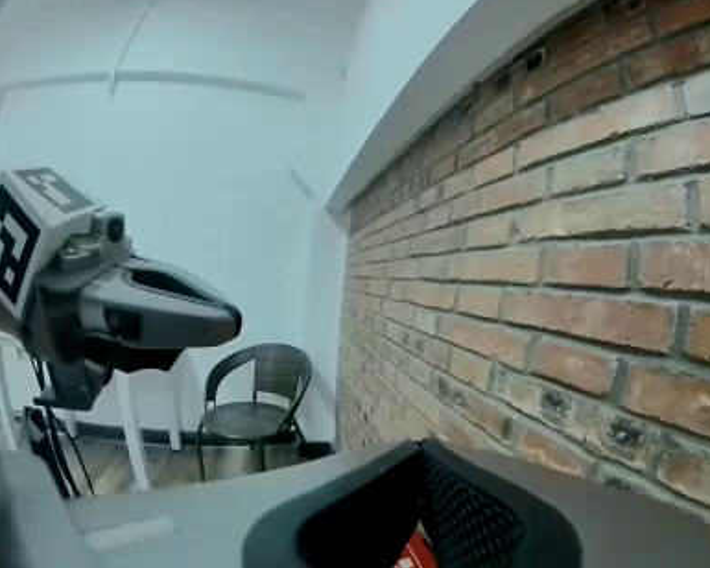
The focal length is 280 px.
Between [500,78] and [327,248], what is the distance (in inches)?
47.97

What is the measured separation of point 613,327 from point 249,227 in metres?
1.618

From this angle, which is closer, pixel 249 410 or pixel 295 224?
pixel 249 410

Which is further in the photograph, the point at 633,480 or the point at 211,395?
the point at 211,395

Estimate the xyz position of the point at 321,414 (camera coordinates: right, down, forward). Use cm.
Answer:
(-21.5, 74.5, 154.2)

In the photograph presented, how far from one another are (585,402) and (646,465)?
0.305ft

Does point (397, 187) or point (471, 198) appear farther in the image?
point (397, 187)

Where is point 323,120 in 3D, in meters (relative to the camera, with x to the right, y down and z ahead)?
(-0.221, -0.983, 1.616)

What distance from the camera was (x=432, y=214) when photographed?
625 mm

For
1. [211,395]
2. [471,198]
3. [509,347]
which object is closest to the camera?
[509,347]

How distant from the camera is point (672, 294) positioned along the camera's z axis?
145 millimetres

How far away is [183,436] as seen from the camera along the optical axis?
4.868 ft

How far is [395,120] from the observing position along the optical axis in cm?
61.8

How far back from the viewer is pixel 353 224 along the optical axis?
144.7cm

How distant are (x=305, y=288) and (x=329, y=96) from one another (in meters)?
1.190

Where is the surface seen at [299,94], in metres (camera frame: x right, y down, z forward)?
(-0.381, -1.147, 1.589)

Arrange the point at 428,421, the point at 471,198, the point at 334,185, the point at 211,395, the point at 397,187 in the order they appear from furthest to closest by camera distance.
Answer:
the point at 211,395, the point at 334,185, the point at 397,187, the point at 428,421, the point at 471,198

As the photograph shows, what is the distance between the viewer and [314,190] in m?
1.604

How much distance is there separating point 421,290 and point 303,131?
1408 millimetres

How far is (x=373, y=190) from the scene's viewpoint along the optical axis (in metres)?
1.144

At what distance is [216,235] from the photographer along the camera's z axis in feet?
4.949

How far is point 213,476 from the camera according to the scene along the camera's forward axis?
1256 millimetres

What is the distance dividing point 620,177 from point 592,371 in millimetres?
217
